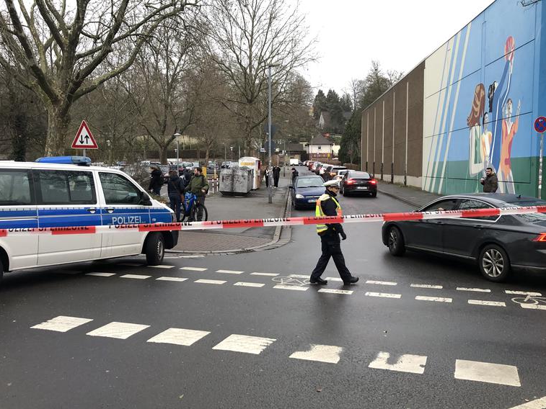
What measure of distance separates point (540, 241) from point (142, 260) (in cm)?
707

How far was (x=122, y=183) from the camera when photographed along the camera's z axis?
855 centimetres

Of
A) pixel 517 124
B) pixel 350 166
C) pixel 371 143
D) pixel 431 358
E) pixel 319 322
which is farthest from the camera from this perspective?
pixel 350 166

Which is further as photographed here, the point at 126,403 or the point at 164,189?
the point at 164,189

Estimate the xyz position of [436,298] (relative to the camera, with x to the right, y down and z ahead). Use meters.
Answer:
(2.24, 1.29, 6.62)

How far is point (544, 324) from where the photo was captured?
5.45 meters

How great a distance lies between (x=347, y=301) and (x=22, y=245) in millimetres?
4721

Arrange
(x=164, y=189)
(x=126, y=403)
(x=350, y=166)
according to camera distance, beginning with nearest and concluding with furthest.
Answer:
(x=126, y=403) → (x=164, y=189) → (x=350, y=166)

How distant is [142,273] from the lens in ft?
27.1

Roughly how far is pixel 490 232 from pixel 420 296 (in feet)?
5.88

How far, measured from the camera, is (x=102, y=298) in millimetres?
6571

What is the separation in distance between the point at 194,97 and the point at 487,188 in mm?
32616

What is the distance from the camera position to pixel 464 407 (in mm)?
3500

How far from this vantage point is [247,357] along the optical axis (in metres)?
4.42

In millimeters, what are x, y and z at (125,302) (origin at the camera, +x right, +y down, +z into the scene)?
(-1946, 1302, 6343)

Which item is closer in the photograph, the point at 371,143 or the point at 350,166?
the point at 371,143

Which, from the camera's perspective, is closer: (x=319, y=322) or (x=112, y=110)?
(x=319, y=322)

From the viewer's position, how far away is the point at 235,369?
13.7 ft

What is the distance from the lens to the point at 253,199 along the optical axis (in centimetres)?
2452

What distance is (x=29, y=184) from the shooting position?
7.15 metres

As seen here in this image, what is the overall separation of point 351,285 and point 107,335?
382 centimetres

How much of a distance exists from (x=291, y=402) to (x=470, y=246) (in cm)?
548

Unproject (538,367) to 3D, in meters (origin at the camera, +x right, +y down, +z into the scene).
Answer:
(2.32, 1.43, 4.23)
